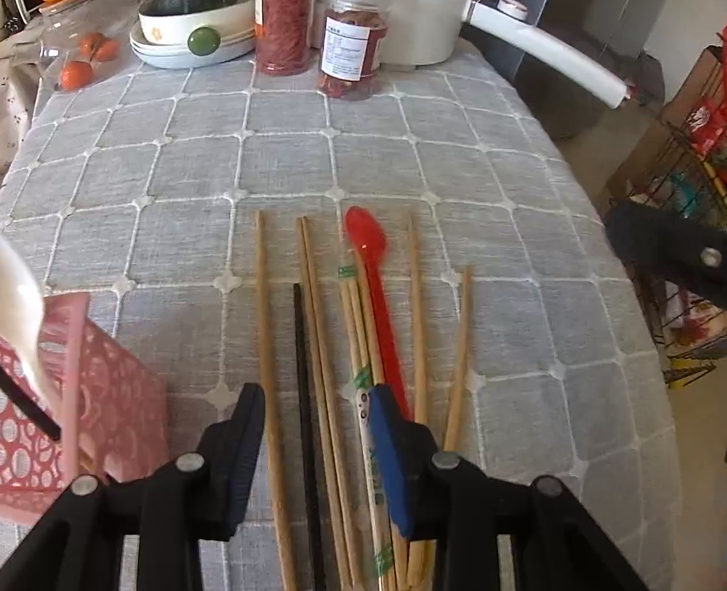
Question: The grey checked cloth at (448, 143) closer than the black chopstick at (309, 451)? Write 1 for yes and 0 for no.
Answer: 0

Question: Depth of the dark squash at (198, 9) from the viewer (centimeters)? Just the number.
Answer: 25.3

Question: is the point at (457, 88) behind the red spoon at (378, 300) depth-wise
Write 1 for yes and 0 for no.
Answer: 1

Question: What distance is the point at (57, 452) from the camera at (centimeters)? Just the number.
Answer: 13.5

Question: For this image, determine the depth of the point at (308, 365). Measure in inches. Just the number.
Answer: 7.6

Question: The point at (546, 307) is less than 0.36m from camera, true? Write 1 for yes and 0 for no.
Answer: 1

